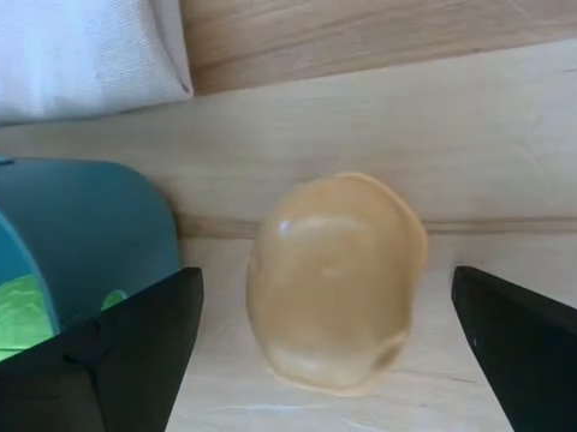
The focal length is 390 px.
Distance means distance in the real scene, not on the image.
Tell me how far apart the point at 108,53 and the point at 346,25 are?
2.78 inches

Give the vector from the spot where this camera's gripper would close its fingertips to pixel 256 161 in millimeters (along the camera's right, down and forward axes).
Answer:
(-23, -38, 21)

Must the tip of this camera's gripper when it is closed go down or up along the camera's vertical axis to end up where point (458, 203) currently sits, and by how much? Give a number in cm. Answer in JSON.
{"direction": "up", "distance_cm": 2.4}

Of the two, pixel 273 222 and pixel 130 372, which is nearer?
pixel 130 372

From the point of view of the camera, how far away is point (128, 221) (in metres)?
0.118

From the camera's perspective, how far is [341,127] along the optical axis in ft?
0.387

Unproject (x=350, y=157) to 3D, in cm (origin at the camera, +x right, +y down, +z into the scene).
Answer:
(1.9, -1.8, 11.9)

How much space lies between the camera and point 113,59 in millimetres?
117

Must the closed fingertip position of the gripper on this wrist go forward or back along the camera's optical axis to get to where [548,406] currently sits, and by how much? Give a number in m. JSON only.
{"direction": "back", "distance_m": 0.037}

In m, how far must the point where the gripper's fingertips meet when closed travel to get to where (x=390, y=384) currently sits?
0.054

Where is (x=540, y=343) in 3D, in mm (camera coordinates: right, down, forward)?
(49, 25, 73)

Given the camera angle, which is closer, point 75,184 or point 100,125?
point 75,184

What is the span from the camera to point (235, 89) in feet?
0.410

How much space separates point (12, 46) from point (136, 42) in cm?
5.3

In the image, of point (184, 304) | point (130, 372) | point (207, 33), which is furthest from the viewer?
point (207, 33)

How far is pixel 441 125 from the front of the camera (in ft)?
0.356

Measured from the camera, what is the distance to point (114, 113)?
0.465 feet

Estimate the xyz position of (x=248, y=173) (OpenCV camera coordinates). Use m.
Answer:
(-0.014, -0.014, 0.132)

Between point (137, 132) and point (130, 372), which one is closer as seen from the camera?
point (130, 372)

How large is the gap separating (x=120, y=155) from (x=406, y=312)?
115 millimetres

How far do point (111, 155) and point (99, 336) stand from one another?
10.0 centimetres

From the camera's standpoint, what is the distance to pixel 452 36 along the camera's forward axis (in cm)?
10.2

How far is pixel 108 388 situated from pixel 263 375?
3.91 inches

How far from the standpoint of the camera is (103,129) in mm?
146

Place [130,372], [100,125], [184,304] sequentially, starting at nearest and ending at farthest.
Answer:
[130,372], [184,304], [100,125]

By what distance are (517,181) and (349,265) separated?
54 mm

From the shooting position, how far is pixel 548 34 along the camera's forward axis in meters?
0.095
